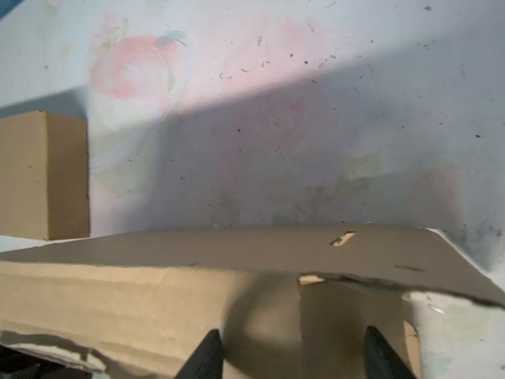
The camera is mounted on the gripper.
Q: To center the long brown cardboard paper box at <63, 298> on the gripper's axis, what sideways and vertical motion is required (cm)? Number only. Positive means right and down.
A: -12.1, 2.3
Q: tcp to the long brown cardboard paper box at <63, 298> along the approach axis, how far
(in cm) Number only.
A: 4.0
